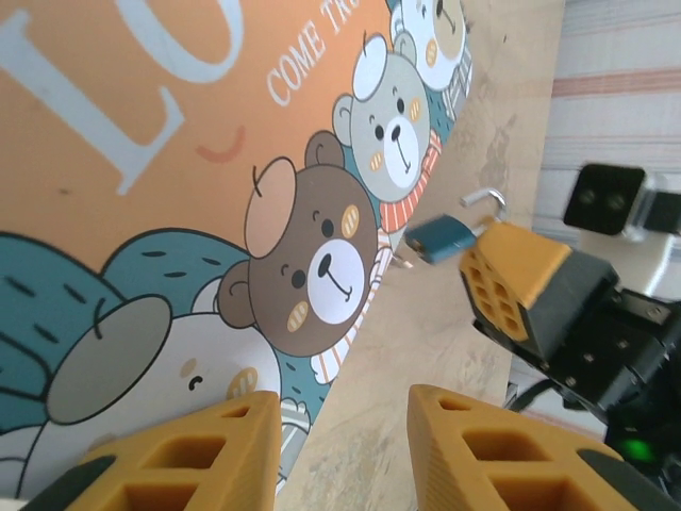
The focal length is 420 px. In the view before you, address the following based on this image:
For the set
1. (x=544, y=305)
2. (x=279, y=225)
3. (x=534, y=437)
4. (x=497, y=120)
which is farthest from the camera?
(x=497, y=120)

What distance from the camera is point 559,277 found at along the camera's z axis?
0.634ft

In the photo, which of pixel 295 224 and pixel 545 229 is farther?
pixel 545 229

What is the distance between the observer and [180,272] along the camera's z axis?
73mm

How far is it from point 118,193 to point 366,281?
0.076 metres

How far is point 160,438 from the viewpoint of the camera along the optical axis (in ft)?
0.228

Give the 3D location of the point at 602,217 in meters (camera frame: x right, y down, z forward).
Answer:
(0.155, -0.020, 0.239)

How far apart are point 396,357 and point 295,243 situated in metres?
0.238

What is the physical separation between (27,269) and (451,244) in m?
0.166

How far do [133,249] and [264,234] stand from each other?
0.091ft

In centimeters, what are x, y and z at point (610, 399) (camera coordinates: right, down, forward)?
(13.2, 7.1, 19.7)

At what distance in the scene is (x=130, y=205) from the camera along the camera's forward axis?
0.065 meters

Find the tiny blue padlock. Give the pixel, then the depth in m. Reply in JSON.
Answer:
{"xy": [438, 236], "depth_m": 0.194}

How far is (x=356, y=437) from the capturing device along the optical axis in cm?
28.4

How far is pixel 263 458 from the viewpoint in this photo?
0.253ft

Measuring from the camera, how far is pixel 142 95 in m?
0.063

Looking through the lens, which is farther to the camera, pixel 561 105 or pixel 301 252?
pixel 561 105

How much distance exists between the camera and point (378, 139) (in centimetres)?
11.7
